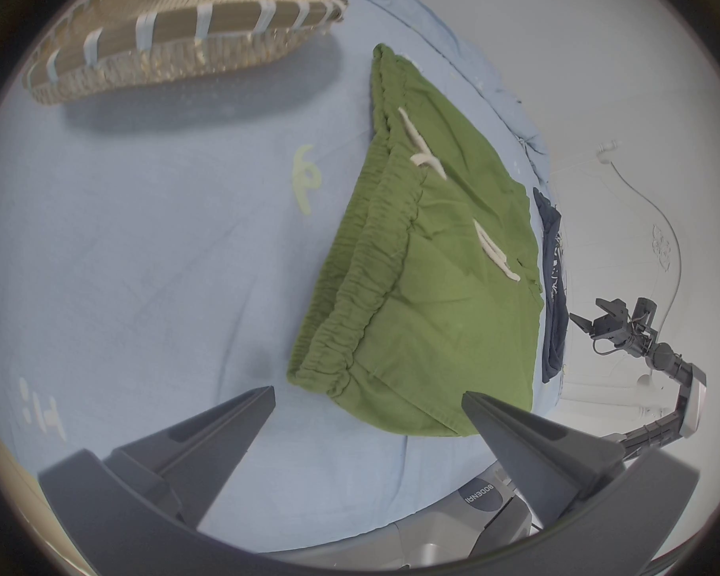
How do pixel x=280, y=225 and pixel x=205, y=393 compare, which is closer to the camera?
Pixel x=205, y=393, I think.
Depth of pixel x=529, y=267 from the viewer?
It's about 29.4 cm away.
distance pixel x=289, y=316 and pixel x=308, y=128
Close to 13.3 cm.
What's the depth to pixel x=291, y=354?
The depth is 10.9 cm.
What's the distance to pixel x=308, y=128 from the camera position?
It's 12.5 cm away.
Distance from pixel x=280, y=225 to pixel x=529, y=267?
Just about 38.8 cm.
